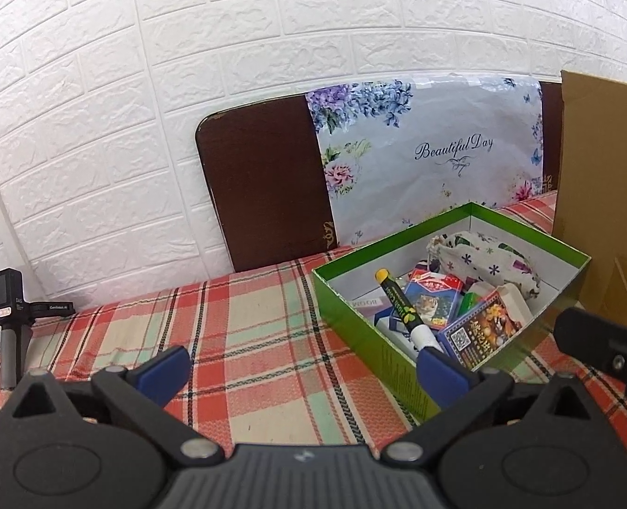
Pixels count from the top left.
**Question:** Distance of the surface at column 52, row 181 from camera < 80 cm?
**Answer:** yes

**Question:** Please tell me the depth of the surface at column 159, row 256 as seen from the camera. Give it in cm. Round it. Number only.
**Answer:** 54

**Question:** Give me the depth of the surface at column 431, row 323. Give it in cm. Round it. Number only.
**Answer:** 31

